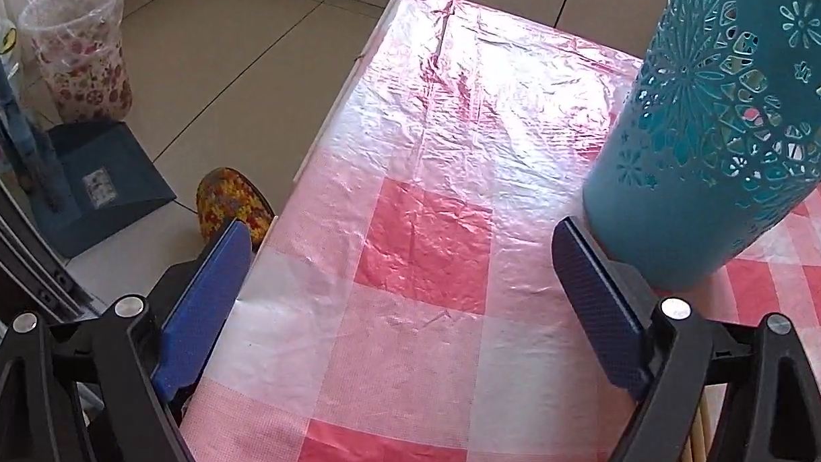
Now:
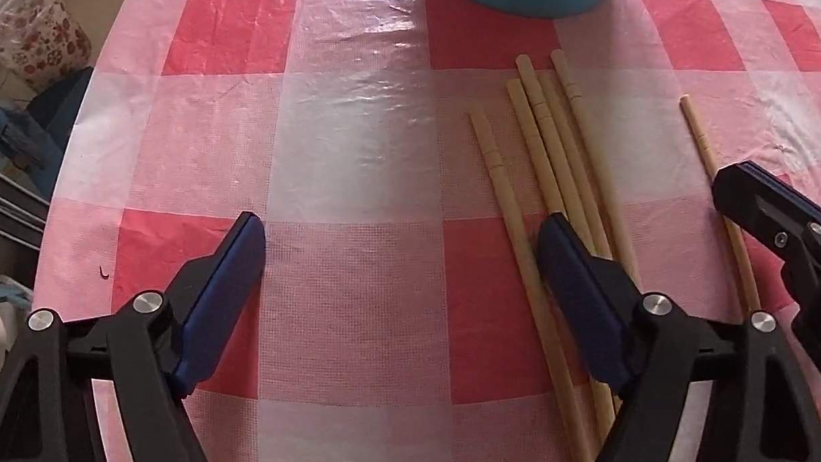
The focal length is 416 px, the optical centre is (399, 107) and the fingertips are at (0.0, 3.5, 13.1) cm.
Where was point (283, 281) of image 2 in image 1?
out of view
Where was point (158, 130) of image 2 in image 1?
[353, 344]
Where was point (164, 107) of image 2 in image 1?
[360, 321]
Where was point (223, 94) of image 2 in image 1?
[425, 323]
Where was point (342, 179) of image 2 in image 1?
[531, 420]
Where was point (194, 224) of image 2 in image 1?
[396, 447]
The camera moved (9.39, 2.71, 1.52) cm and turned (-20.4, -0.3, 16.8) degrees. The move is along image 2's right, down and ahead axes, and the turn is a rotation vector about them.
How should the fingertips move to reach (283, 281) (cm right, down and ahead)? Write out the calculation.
In image 1: out of view, so can't triangulate
Depth by eye ≈ 11.4 cm
Right of the camera ≈ -3.5 cm
Down from the camera ≈ 5.2 cm
Offset = (right, down, depth) - fingertips = (-3.5, 5.2, 11.4) - (0.0, 3.5, 13.1) = (-3.5, 1.7, -1.7) cm
Is that point where the fingertips would close? maybe
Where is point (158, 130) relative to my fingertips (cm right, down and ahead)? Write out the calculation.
In image 1: (353, 344)
Lens distortion: too large to triangulate
Depth by eye ≈ 13.9 cm
Right of the camera ≈ -9.1 cm
Down from the camera ≈ 0.9 cm
Offset = (right, down, depth) - fingertips = (-9.1, 0.9, 13.9) - (0.0, 3.5, 13.1) = (-9.1, -2.6, 0.8) cm
Is that point where the fingertips would close? no
